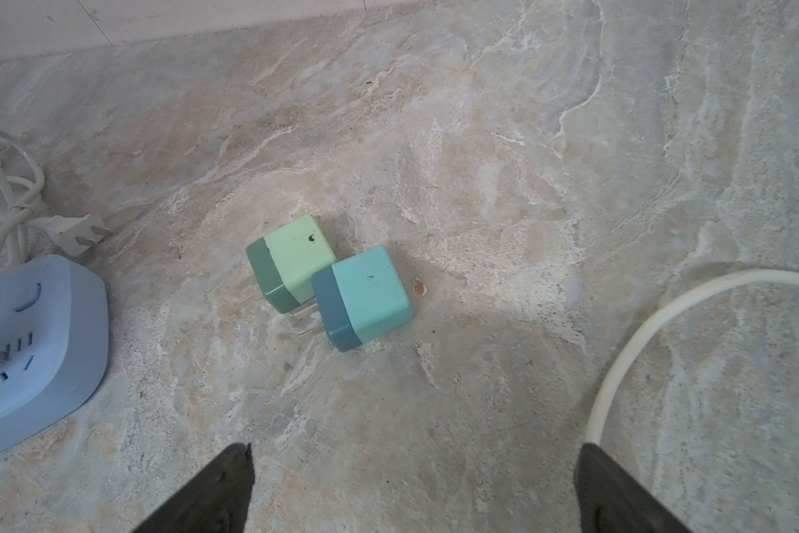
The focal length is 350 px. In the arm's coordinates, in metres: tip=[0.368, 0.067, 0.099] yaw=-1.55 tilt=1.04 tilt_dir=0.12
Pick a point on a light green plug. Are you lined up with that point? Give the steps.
Light green plug: at (294, 256)
Spot straight below the gripper: (429, 482)
Error right in the picture ~ -0.071 m
Error up in the picture ~ 0.104 m
Picture right, in the arm's axes = (cos(yaw), sin(yaw)) = (cos(-1.55), sin(-1.55)) = (0.021, -1.000)
Picture up, in the arm's axes = (-sin(yaw), cos(yaw)) = (1.000, 0.021)
Move = error right * picture right + error up * picture up = -0.071 * (0.021, -1.000) + 0.104 * (1.000, 0.021) = (0.103, 0.073) m
Target = tip + move = (0.368, 0.067) + (0.103, 0.073) = (0.471, 0.140) m
Length of the move = sqrt(0.103**2 + 0.073**2) = 0.126 m
Lined up (within 0.02 m)? 0.126 >= 0.02, so no
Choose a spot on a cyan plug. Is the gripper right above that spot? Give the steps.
Cyan plug: at (365, 294)
Spot straight below the gripper: (429, 482)
Error right in the picture ~ -0.027 m
Error up in the picture ~ 0.079 m
Picture right, in the arm's axes = (cos(yaw), sin(yaw)) = (cos(-1.55), sin(-1.55)) = (0.021, -1.000)
Picture up, in the arm's axes = (-sin(yaw), cos(yaw)) = (1.000, 0.021)
Move = error right * picture right + error up * picture up = -0.027 * (0.021, -1.000) + 0.079 * (1.000, 0.021) = (0.078, 0.029) m
Target = tip + move = (0.368, 0.067) + (0.078, 0.029) = (0.446, 0.096) m
Length of the move = sqrt(0.078**2 + 0.029**2) = 0.083 m
Lined up (within 0.02 m)? 0.083 >= 0.02, so no
